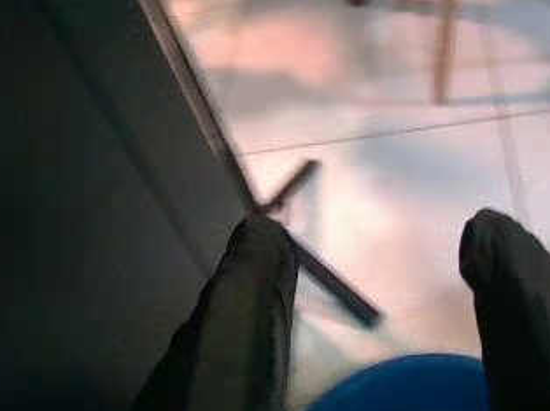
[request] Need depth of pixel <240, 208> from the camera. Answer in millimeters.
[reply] Pixel <240, 208> sits about 882 millimeters away.
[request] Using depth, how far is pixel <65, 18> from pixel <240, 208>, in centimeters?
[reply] approx 37.9 centimeters
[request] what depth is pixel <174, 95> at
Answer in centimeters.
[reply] Approximately 73.9 centimeters.
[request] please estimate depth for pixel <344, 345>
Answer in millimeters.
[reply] About 1002 millimeters.
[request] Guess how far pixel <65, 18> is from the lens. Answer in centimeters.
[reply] Roughly 55.4 centimeters from the viewpoint.
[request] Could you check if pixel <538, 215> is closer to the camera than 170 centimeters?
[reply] yes
